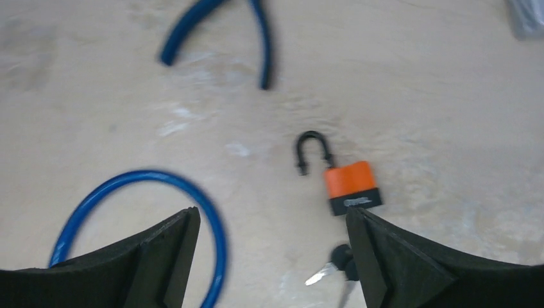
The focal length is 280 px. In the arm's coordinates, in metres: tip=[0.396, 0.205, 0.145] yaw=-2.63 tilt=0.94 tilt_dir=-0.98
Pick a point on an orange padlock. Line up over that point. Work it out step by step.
Orange padlock: at (352, 187)
Where the gripper would land: (288, 200)
Offset right in the image ≈ 0.059 m
Offset up in the image ≈ 0.013 m
Image right, in the arm's axes = (cos(yaw), sin(yaw)) = (cos(-2.63), sin(-2.63)) = (-0.872, -0.490)
Image up, in the arm's axes = (-sin(yaw), cos(yaw)) = (0.490, -0.872)
Move = offset right × image right + offset up × image up = 0.059 × (-0.872, -0.490) + 0.013 × (0.490, -0.872) = (-0.045, -0.040) m
Goal = tip + move = (0.396, 0.205) + (-0.045, -0.040) = (0.351, 0.165) m
Distance to move = √((-0.045)² + (-0.040)²) = 0.060 m
Lined up before moving (within 0.02 m)? 0.060 ≥ 0.02, so no
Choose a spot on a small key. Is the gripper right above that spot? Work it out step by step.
Small key: at (340, 255)
Where the gripper would land: (288, 200)
Offset right in the image ≈ 0.049 m
Offset up in the image ≈ -0.049 m
Image right, in the arm's axes = (cos(yaw), sin(yaw)) = (cos(-2.63), sin(-2.63)) = (-0.872, -0.490)
Image up, in the arm's axes = (-sin(yaw), cos(yaw)) = (0.490, -0.872)
Move = offset right × image right + offset up × image up = 0.049 × (-0.872, -0.490) + (-0.049) × (0.490, -0.872) = (-0.067, 0.019) m
Goal = tip + move = (0.396, 0.205) + (-0.067, 0.019) = (0.329, 0.224) m
Distance to move = √((-0.067)² + 0.019²) = 0.070 m
Lined up (within 0.02 m)? 0.070 ≥ 0.02, so no
